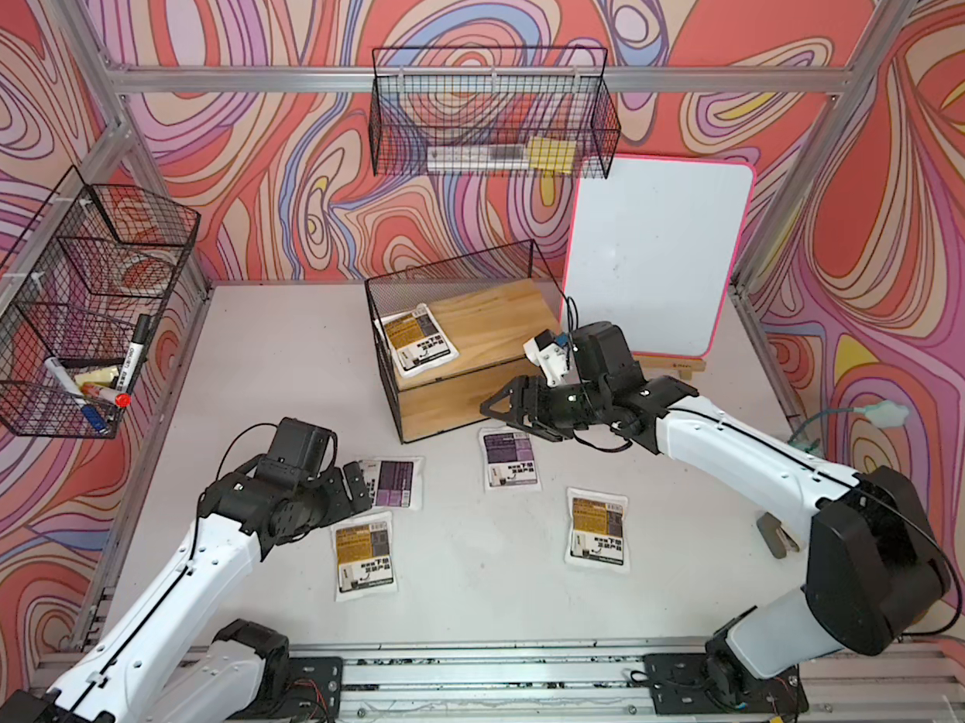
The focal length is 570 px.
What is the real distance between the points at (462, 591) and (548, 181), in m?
0.744
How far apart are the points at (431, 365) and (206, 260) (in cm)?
63.0
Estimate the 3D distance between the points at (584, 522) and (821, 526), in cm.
46.0
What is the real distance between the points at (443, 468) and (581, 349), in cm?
37.6
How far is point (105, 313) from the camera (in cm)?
93.5
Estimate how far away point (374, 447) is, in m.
0.977
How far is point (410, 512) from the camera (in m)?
0.896
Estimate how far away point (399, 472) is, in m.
0.935
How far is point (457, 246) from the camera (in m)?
1.199
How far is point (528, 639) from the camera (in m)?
0.805
